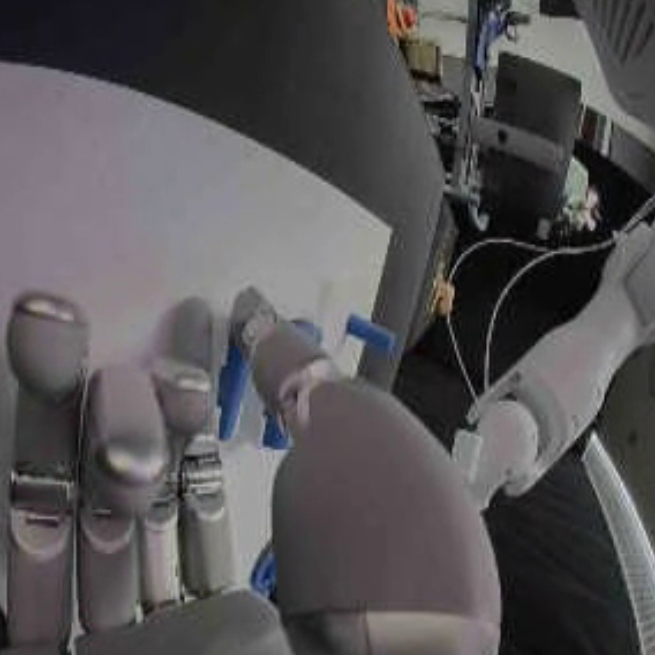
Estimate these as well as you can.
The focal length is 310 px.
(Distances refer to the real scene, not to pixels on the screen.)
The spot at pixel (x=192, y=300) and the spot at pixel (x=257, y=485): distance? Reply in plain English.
I'd say 0.15 m.

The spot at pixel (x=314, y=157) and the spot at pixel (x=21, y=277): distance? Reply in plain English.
I'd say 0.17 m.

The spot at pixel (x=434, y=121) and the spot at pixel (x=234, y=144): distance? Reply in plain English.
I'd say 1.91 m.

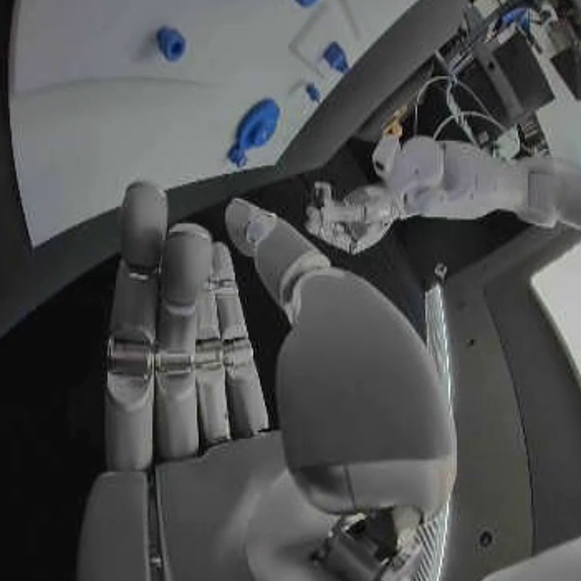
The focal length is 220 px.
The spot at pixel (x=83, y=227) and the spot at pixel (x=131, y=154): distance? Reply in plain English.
I'd say 0.08 m.

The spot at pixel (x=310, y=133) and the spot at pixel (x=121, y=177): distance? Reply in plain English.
I'd say 0.38 m.

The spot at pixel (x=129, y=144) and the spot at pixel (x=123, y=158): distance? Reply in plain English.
I'd say 0.01 m.

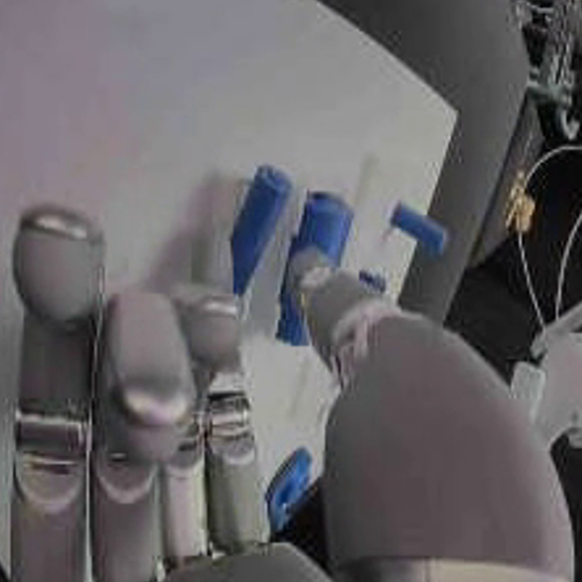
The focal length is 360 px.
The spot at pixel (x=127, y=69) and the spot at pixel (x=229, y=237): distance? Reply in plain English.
I'd say 0.07 m.

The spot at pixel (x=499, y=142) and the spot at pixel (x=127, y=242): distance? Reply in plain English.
I'd say 0.61 m.

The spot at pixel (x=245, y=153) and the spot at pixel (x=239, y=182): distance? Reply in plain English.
I'd say 0.01 m.

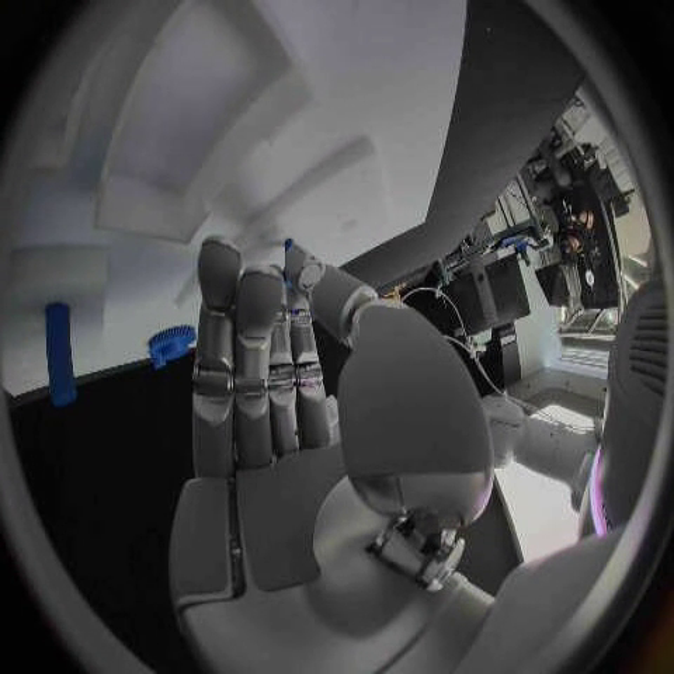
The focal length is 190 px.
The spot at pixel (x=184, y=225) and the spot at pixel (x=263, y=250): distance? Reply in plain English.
I'd say 0.06 m.

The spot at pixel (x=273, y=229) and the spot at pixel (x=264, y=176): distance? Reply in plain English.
I'd say 0.04 m.

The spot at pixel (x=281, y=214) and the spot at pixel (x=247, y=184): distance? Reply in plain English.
I'd say 0.03 m.

